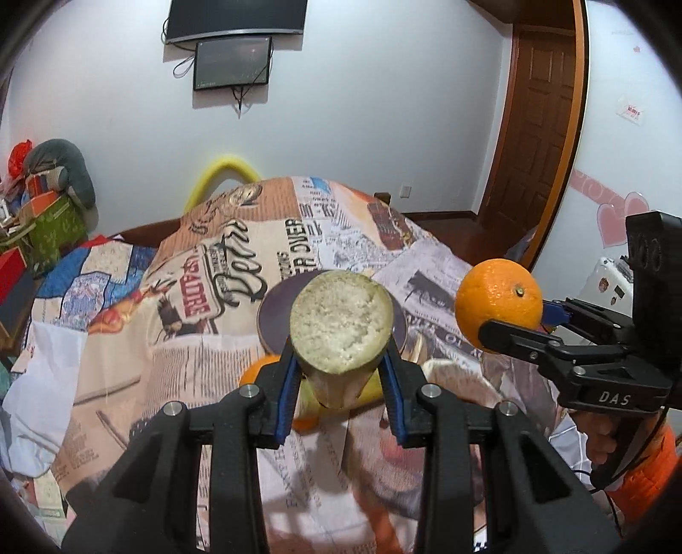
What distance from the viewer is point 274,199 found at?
24.85 inches

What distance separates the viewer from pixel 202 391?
0.743 feet

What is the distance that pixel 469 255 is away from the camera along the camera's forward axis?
1.74 metres

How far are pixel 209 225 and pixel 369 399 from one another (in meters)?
0.56

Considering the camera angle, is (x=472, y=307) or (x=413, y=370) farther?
(x=472, y=307)

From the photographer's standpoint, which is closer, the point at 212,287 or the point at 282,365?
the point at 282,365

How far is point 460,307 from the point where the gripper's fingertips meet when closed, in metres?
0.09

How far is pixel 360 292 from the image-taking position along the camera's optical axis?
0.277 feet

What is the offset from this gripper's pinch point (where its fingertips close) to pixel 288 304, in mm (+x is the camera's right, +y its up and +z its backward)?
(-73, -6, -221)

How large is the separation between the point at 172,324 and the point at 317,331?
314 millimetres

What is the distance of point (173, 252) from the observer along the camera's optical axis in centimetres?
53.2

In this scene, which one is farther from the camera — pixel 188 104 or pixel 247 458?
pixel 188 104

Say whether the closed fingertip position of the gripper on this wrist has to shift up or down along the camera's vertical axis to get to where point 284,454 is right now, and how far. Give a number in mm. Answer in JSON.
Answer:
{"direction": "down", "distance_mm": 128}

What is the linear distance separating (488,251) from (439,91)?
50.16 inches

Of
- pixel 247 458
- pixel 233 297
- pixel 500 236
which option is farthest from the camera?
pixel 500 236

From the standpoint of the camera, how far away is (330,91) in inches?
48.90

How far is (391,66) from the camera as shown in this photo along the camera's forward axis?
48.75 inches

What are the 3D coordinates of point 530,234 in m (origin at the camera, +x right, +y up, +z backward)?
(1.317, 0.281, -1.472)

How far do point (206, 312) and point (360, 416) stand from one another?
24.0 cm

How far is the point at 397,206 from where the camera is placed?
1.95m

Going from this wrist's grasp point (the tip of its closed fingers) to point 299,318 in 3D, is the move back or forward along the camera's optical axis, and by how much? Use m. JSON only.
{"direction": "back", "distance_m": 0.049}

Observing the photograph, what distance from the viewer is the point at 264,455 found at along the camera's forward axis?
0.19 metres

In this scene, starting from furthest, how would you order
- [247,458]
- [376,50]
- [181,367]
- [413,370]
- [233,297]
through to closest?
1. [376,50]
2. [233,297]
3. [181,367]
4. [413,370]
5. [247,458]

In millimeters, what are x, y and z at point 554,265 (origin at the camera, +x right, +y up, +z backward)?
(1106, 50, -1037)

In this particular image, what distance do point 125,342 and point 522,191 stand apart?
2399mm

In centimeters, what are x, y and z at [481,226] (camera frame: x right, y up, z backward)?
(130.0, 45.3, -218.7)

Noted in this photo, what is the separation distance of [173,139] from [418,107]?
155.1 centimetres
